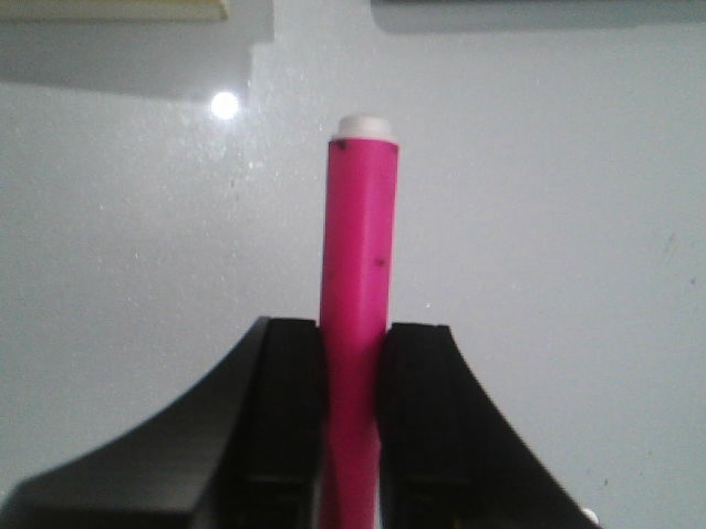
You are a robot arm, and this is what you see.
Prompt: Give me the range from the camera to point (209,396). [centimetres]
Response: 8.6

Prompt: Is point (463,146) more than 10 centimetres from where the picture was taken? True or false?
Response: True.

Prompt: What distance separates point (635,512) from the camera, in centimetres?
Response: 21.6

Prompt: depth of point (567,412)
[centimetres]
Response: 21.9

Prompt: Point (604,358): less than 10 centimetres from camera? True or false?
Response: False.

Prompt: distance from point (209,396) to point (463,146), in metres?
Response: 0.177

